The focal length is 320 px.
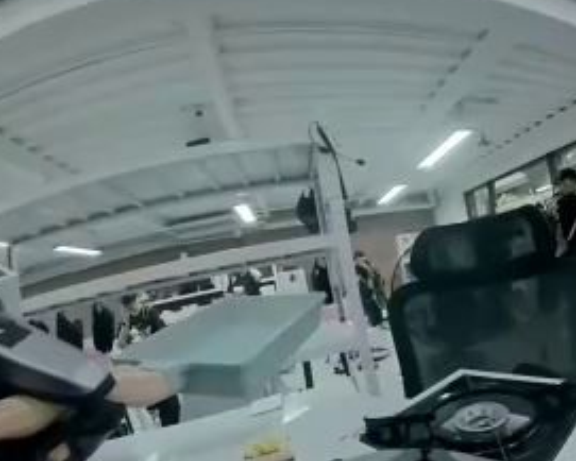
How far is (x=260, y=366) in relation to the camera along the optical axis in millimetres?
254

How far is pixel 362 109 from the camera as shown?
322.6 centimetres

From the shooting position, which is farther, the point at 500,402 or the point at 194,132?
the point at 194,132

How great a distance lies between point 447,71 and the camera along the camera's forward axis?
8.199ft

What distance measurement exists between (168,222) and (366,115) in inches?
118.72

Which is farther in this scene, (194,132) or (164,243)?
(164,243)

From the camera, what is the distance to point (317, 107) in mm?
3171

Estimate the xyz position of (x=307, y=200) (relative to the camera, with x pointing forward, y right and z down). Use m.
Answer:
(1.910, 0.105, -0.170)

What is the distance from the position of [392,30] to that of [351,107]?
113.6 cm

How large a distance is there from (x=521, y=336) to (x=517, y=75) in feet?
9.82

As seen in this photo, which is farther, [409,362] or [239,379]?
[409,362]

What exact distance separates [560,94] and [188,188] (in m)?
3.63

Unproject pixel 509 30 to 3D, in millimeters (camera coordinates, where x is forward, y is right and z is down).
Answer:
(1595, 1214, -1349)

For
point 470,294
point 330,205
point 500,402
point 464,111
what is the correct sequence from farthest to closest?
1. point 464,111
2. point 330,205
3. point 470,294
4. point 500,402

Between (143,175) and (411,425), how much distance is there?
146.5 cm

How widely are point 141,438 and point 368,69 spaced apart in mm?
2967

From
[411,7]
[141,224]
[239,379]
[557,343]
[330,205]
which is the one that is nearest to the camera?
[239,379]

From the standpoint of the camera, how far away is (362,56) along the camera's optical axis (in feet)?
7.83

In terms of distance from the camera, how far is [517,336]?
0.54m

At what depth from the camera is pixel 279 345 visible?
28.5 cm

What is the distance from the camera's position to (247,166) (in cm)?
161.0

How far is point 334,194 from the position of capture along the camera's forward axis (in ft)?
4.22

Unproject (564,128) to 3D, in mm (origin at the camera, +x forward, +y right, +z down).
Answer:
(2976, 3191, -1486)
